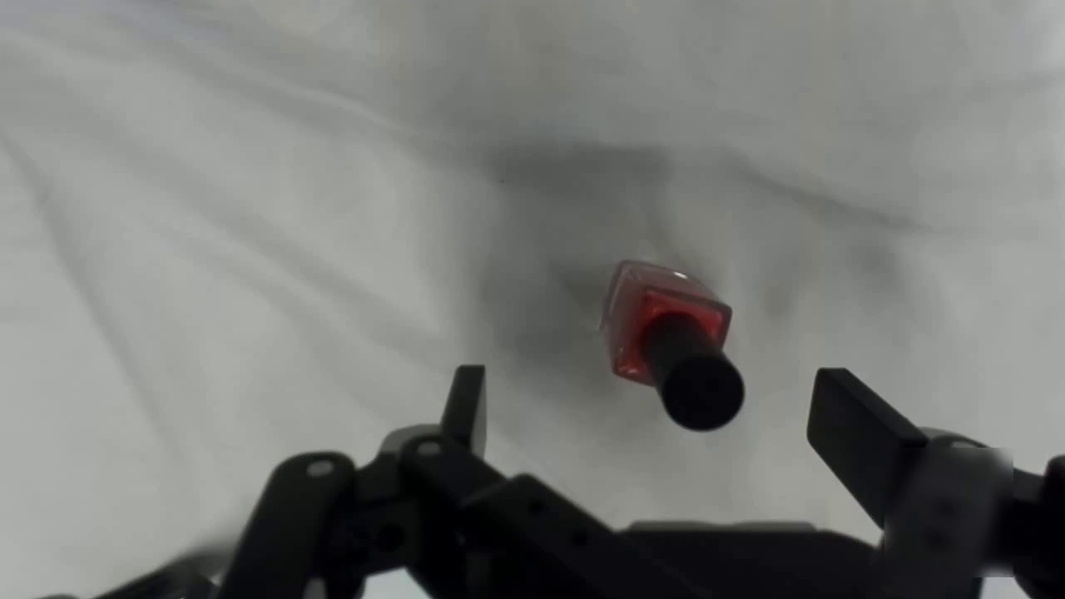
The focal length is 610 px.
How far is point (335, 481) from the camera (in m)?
0.104
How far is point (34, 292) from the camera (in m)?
0.213
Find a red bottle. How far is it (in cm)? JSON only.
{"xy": [667, 319], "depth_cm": 16.0}
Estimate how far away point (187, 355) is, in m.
0.217
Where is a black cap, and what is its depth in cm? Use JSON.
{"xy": [696, 377], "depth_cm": 13.0}
